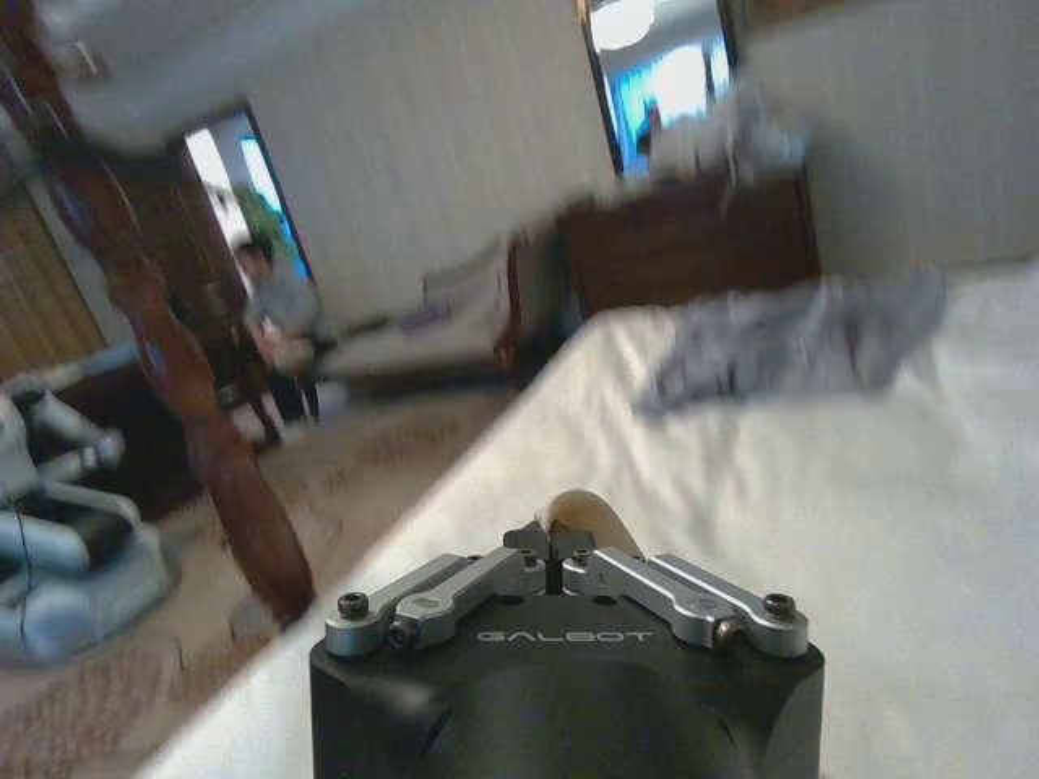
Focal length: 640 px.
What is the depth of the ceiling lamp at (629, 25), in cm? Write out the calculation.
Actual size ~ 28.9 cm
Opposite edges: (591, 25), (651, 25)
Size in the image = 651 - 591 = 60 px
Depth = focal length * actual size / size in the image = 640 * 28.9 / 60 = 308.3 cm
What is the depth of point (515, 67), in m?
3.327
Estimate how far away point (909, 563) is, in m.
0.619
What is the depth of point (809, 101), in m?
2.855
